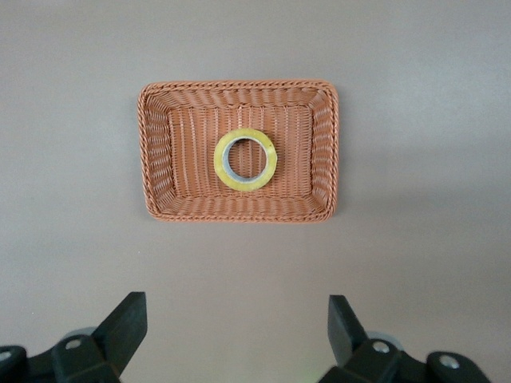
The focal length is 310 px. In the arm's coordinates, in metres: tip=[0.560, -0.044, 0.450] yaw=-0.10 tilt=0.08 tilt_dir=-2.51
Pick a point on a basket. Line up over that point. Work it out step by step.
Basket: at (239, 85)
Spot straight below the gripper: (266, 194)
Error right in the image ≈ -0.040 m
Error up in the image ≈ 0.195 m
Image right, in the arm's axes = (cos(yaw), sin(yaw)) = (cos(-0.10), sin(-0.10)) = (0.995, -0.100)
Image up, in the arm's axes = (-sin(yaw), cos(yaw)) = (0.100, 0.995)
Move = error right × image right + error up × image up = -0.040 × (0.995, -0.100) + 0.195 × (0.100, 0.995) = (-0.020, 0.198) m
Goal = tip + move = (0.560, -0.044) + (-0.020, 0.198) = (0.540, 0.154) m
Length of the move = √((-0.020)² + 0.198²) = 0.199 m
Lined up before the move (within 0.02 m)? 0.199 ≥ 0.02, so no
